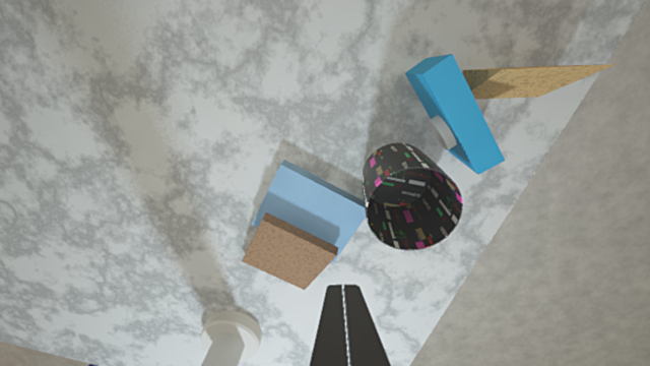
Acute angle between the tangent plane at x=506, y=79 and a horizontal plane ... 68°
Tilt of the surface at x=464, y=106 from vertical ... 90°
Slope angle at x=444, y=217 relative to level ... 90°
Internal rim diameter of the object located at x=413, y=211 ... 77mm
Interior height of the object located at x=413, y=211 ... 79mm
